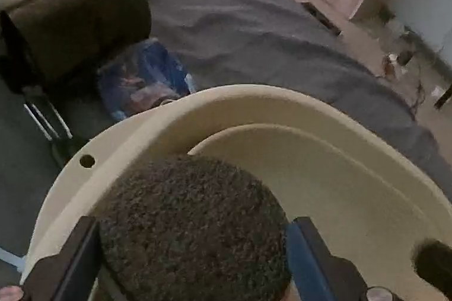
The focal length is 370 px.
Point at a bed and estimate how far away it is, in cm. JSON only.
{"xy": [244, 21], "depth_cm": 34.0}
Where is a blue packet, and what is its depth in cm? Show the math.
Pixel: (146, 80)
Endpoints: (98, 93), (180, 62)
Apparent size = √((180 - 98)² + (93 - 62)²) = 88 px
Actual size ≈ 6.1 cm
Distance from the camera = focal length × actual size / apparent size = 370 × 6.1 / 88 = 25.6 cm
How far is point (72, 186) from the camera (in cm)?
16.9
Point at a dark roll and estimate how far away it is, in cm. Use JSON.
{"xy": [84, 32], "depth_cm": 21.7}
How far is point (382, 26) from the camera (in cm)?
176.8
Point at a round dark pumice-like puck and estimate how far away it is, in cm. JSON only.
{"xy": [191, 234], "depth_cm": 11.6}
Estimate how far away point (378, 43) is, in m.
1.61
